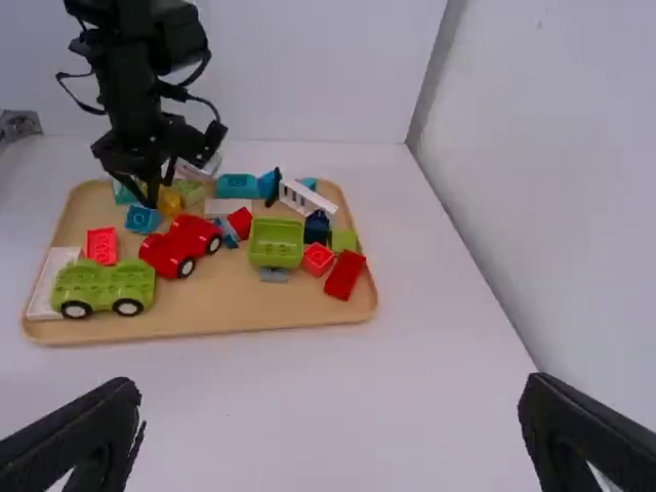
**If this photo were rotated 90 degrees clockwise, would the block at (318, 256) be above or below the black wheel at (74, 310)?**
below

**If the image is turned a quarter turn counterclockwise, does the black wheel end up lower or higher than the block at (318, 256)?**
lower

